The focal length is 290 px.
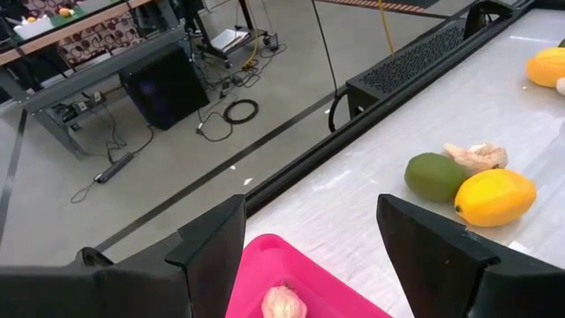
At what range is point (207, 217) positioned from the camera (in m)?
0.083

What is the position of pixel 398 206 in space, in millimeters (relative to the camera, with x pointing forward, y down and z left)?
(92, 14, -36)

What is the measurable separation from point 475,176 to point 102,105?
278.4 centimetres

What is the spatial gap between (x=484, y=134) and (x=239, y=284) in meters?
0.343

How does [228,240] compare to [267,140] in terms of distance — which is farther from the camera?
[267,140]

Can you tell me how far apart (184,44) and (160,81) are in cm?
36.6

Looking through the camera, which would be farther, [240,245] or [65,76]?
[65,76]

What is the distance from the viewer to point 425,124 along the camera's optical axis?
15.65 inches

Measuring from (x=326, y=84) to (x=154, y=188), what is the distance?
4.497 feet

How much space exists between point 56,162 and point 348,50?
2.550 m

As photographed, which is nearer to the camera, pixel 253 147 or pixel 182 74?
pixel 253 147

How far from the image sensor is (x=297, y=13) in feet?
10.759

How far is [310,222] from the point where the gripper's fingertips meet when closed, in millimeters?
231

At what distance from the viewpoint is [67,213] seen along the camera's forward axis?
5.893ft

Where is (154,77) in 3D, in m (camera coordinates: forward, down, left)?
(2.004, -0.595, 0.921)

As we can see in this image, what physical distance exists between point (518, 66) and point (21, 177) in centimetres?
306.1

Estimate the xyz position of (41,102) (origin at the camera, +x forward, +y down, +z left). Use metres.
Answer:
(1.960, -0.409, 1.689)

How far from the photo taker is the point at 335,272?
28.6 centimetres

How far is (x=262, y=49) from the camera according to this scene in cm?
283.6

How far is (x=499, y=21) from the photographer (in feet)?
1.694

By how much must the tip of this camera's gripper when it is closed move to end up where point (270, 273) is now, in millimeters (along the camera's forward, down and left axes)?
(157, 85, 23)

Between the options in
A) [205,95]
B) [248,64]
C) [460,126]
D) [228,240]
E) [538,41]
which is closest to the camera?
[228,240]

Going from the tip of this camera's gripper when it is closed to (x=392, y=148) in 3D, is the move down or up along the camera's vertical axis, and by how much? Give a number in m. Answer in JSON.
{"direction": "up", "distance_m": 0.036}

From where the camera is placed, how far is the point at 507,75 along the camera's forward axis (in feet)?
1.403

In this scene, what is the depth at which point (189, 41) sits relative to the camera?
7.220ft

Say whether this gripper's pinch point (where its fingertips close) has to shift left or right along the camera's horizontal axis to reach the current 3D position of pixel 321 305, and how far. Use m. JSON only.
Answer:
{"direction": "right", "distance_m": 0.022}

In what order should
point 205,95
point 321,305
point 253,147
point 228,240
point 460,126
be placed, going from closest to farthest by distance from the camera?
point 228,240, point 321,305, point 460,126, point 253,147, point 205,95
